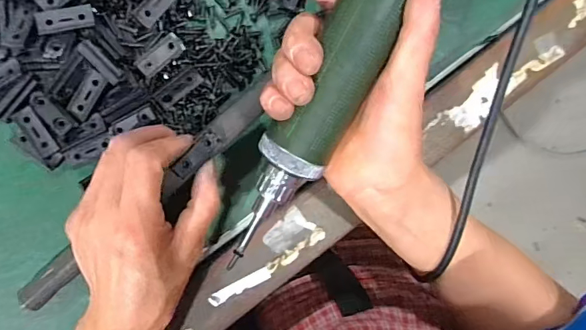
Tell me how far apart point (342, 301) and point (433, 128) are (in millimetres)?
186

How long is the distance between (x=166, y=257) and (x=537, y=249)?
134.0cm

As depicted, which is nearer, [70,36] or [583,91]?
[70,36]

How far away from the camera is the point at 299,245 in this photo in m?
0.340

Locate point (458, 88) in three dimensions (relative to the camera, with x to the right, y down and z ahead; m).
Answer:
(0.128, -0.060, 0.353)

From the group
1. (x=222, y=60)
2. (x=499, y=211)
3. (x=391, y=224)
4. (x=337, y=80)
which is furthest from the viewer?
(x=499, y=211)

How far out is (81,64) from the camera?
305 millimetres

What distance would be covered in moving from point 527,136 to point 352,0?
1.266 metres

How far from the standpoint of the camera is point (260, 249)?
33.8 centimetres

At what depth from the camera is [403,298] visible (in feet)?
1.423

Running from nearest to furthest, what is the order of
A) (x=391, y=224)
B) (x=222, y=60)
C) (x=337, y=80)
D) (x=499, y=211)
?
1. (x=337, y=80)
2. (x=391, y=224)
3. (x=222, y=60)
4. (x=499, y=211)

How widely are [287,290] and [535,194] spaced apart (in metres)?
1.124

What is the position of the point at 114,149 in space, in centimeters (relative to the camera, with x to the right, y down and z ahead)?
(-10.5, -0.9, 26.6)

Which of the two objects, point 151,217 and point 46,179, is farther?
point 46,179

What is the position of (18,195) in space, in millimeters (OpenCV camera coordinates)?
(-192, 22, 319)

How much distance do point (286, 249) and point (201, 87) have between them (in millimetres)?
134

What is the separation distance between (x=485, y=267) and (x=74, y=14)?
0.326 metres

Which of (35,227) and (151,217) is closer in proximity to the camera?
(151,217)

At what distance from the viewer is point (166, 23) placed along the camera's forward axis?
317 millimetres

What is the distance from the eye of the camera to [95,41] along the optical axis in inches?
11.87

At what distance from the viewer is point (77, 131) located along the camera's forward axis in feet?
1.014

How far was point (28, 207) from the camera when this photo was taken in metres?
0.321

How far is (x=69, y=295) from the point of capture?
0.330m
